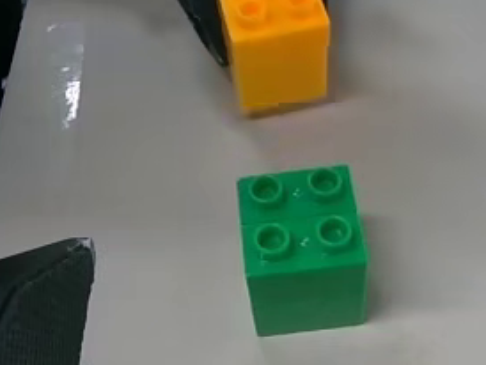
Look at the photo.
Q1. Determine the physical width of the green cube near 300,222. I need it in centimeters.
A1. 3.0

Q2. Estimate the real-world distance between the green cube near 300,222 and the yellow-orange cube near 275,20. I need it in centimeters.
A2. 6.9

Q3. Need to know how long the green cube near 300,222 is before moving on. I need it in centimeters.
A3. 4.4

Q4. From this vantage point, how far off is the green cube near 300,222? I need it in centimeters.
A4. 17.5

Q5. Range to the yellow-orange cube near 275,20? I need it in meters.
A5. 0.210

